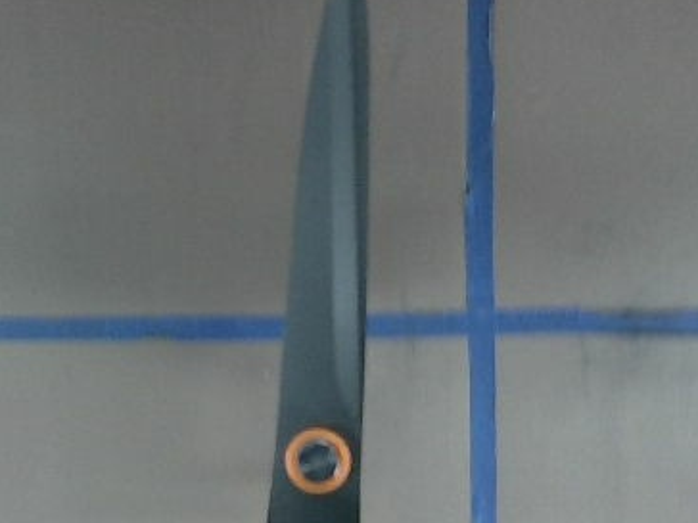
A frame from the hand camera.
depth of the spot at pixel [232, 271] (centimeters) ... 34.6
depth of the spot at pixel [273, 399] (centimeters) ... 35.1
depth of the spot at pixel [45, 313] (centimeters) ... 34.7
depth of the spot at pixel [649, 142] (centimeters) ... 34.3
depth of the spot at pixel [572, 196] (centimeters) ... 34.4
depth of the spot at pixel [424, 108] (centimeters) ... 34.1
